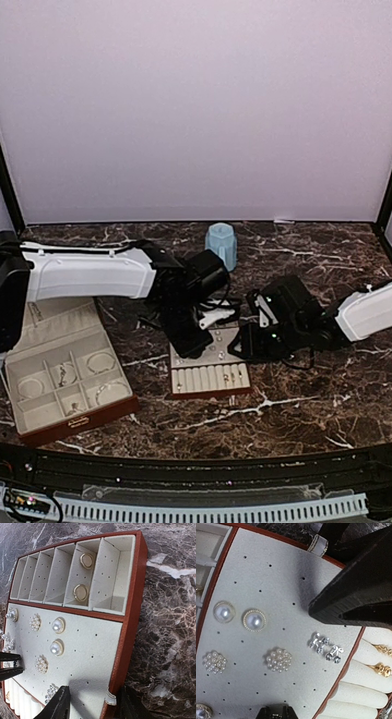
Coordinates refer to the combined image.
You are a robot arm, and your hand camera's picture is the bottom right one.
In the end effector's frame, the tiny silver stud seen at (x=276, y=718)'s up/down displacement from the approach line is 0.003 m down.
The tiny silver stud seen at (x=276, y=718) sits 0.091 m from the camera.
